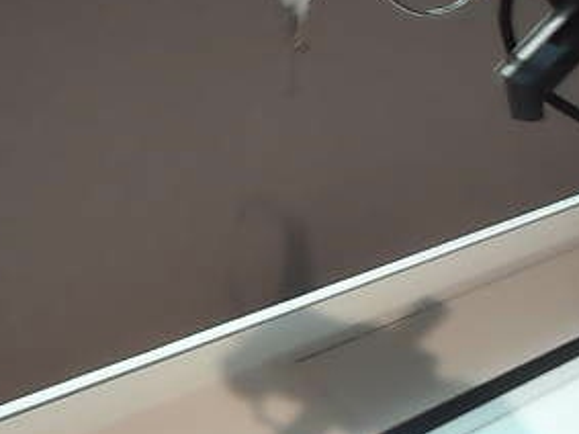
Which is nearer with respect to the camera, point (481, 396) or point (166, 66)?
point (166, 66)

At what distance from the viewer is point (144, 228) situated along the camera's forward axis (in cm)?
51.8

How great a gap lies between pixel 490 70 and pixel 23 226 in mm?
340

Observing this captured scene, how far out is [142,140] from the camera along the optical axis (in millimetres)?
487

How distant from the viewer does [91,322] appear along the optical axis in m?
0.53

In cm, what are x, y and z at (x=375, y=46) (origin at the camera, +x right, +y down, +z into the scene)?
(5.1, -10.1, 56.0)

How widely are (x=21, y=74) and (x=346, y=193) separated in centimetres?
25.2

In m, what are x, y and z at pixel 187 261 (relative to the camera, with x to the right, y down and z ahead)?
(-0.061, 0.026, 0.552)

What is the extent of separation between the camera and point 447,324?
674mm

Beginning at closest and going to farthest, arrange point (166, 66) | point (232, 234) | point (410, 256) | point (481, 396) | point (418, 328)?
1. point (166, 66)
2. point (232, 234)
3. point (481, 396)
4. point (418, 328)
5. point (410, 256)

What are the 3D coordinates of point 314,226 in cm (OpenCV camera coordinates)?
(1.6, 0.6, 61.0)

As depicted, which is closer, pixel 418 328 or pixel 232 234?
pixel 232 234

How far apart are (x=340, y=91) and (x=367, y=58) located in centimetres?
2.5

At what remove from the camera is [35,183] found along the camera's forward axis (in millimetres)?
459

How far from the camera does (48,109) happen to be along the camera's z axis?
442mm

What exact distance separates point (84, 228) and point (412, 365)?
256 mm

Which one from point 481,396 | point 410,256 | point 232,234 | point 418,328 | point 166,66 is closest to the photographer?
point 166,66

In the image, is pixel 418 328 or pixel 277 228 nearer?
pixel 277 228

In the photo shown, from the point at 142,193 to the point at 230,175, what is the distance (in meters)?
0.06

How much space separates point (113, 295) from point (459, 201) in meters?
0.29

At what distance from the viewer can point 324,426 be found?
1.869ft

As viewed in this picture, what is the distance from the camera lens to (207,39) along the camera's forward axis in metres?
0.48

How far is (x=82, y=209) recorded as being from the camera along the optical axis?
1.589 ft
